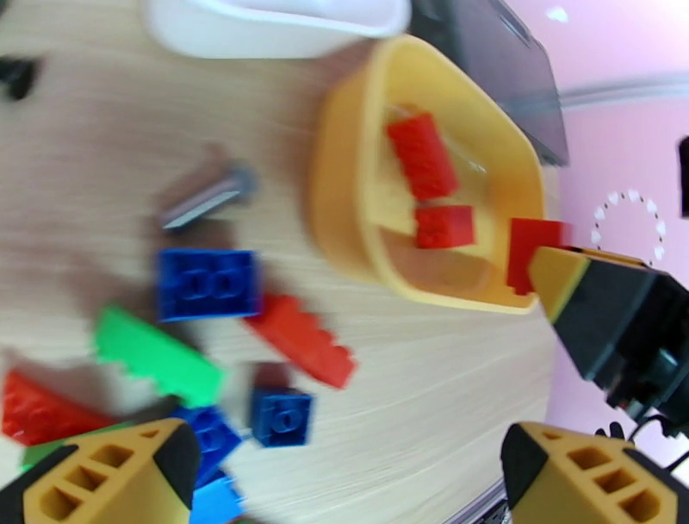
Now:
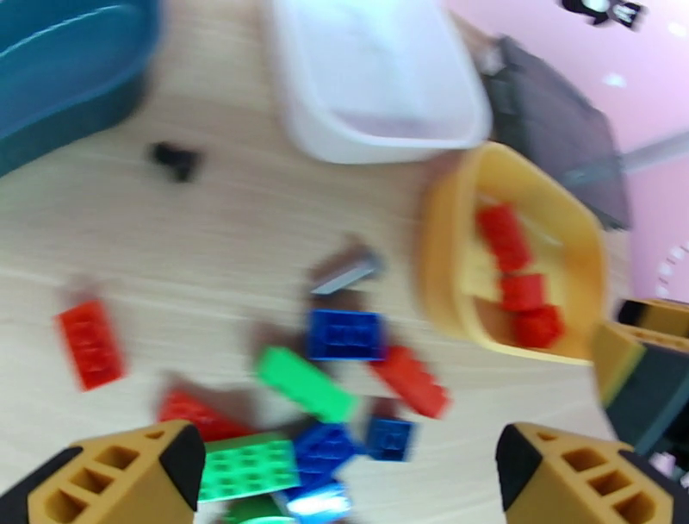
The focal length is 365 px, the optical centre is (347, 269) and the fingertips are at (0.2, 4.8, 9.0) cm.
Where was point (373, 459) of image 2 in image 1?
[263, 446]
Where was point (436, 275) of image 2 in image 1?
[330, 199]
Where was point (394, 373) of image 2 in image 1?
[277, 331]
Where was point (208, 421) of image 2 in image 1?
[49, 414]
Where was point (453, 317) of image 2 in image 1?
[357, 254]
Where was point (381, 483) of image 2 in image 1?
[278, 467]
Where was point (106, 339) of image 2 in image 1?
out of view
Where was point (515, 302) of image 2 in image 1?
[433, 237]
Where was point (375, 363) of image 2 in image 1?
[250, 319]
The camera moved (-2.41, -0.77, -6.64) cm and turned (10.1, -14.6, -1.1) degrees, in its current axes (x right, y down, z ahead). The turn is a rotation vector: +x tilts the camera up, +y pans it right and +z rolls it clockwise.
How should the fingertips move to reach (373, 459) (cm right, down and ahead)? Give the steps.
Match in image 1: (263, 446)
Lens distortion: too large to triangulate
Estimated depth ≈ 22.9 cm
Right of the camera ≈ 1.8 cm
Down from the camera ≈ 13.4 cm
Offset = (right, down, depth) - fingertips = (1.8, 13.4, 22.9) - (0.2, 4.8, 9.0) = (1.6, 8.6, 13.9) cm
If I closed now, would that point be between the fingertips? no
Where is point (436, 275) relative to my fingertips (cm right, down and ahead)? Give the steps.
Match in image 1: (330, 199)
Lens distortion: small, but the point shifts too little to triangulate reliably
Estimated depth ≈ 25.7 cm
Right of the camera = (x - centre x) · depth / focal length = (436 - 347) · 25.7 / 365 = 6.3 cm
Down from the camera = (y - centre y) · depth / focal length = (275 - 269) · 25.7 / 365 = 0.4 cm
Offset = (right, down, depth) - fingertips = (6.3, 0.4, 25.7) - (0.2, 4.8, 9.0) = (6.1, -4.4, 16.7) cm
If I closed now, would that point be between the fingertips? no
